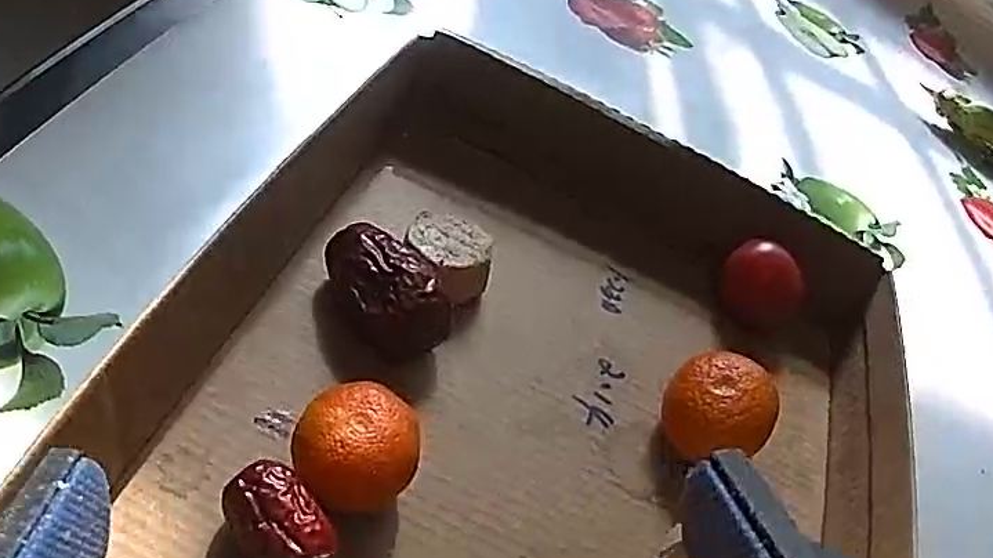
**Question:** Suppose the dark date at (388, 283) gets packed so it sits right over the small red fruit at (764, 289). In the photo, does the dark date move left or right?
**Answer:** Right.

**Question:** If the camera image were flipped horizontally, on which side of the small red fruit at (764, 289) would the dark date appear, right or left?
**Answer:** Right.

